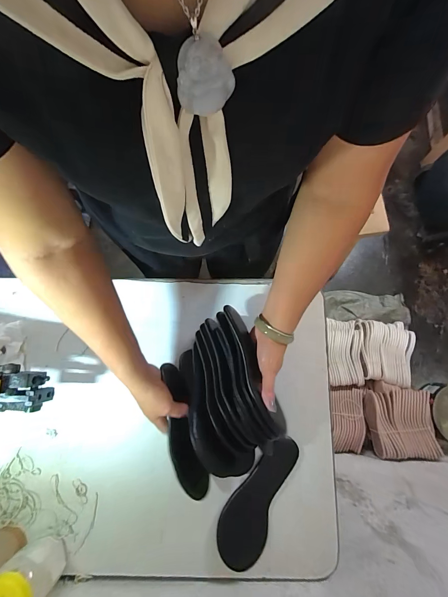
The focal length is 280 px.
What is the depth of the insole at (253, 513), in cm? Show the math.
Edges: (284, 437), (234, 571)
Actual size ~ 25.4 cm
Size in the image = sqrt((284 - 234)**2 + (571 - 437)**2) = 143 px
Depth = focal length * actual size / size in the image = 280 * 25.4 / 143 = 49.7 cm
